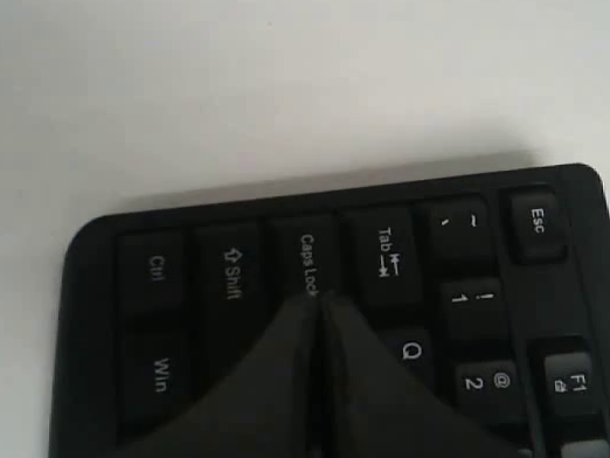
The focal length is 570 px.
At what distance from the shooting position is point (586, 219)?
0.462 ft

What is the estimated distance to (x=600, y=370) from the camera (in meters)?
0.13

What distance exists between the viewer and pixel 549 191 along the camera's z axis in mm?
141

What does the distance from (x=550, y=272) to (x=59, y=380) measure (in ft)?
0.39

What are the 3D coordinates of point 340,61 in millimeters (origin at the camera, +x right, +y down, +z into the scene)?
(11, -49, 168)

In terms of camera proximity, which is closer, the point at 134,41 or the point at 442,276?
the point at 442,276

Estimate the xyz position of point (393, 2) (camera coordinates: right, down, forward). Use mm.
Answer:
(27, -68, 171)

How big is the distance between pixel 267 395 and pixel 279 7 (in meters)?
0.13

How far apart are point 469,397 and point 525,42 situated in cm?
10.4

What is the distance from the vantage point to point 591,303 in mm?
137

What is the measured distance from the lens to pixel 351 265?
13.8cm

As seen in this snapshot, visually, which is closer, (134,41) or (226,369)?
(226,369)

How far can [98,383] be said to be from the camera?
0.14m

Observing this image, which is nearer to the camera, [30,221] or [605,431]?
[605,431]

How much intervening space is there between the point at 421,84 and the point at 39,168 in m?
0.11

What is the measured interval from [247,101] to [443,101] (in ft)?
0.19

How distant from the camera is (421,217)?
14.0 centimetres

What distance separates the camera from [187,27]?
6.71 inches

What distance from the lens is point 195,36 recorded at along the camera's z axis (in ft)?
0.56

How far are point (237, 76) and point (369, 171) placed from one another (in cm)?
4.8

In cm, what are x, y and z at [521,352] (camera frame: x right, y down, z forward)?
(5.0, 2.8, 13.4)
